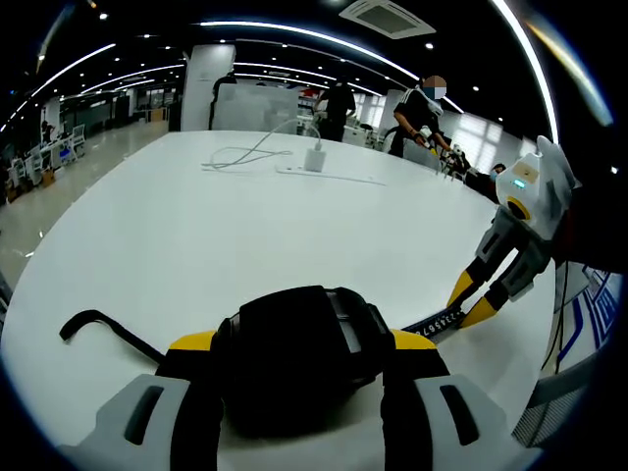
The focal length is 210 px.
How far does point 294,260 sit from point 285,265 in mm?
13

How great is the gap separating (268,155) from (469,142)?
19.554ft

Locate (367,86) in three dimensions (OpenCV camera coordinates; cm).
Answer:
(174.9, -449.5, 478.9)

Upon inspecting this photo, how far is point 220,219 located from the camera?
253mm

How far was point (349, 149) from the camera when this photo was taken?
0.902 m

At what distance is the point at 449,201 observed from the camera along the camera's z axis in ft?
2.036

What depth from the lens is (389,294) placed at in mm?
203

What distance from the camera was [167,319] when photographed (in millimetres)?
129

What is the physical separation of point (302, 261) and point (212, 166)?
1.074ft

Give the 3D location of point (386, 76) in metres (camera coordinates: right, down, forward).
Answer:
(1.985, -4.151, 3.835)

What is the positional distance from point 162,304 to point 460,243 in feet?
1.625

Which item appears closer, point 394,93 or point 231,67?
point 231,67

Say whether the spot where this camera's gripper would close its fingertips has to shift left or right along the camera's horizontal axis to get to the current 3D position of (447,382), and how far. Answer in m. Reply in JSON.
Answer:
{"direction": "right", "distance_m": 0.048}

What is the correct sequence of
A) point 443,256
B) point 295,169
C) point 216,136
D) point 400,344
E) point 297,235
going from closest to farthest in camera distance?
point 400,344
point 297,235
point 443,256
point 295,169
point 216,136

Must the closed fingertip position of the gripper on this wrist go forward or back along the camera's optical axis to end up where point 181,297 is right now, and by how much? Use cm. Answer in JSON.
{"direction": "forward", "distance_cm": 3.4}

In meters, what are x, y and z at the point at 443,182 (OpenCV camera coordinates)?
(0.750, -0.314, 0.954)

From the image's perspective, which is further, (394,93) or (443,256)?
(394,93)

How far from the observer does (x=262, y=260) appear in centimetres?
20.9

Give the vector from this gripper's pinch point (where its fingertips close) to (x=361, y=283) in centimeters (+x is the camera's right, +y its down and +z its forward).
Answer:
(5.2, -1.1, 9.5)

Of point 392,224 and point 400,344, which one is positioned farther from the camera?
point 392,224

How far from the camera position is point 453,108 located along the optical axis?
3876 millimetres

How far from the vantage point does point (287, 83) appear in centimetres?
490.5

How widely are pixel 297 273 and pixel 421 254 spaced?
0.197 m

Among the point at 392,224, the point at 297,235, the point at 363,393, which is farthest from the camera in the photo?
the point at 392,224

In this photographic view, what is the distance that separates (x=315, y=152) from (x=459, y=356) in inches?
17.94

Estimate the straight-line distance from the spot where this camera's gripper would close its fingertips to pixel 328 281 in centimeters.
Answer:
9.2

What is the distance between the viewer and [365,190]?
456mm
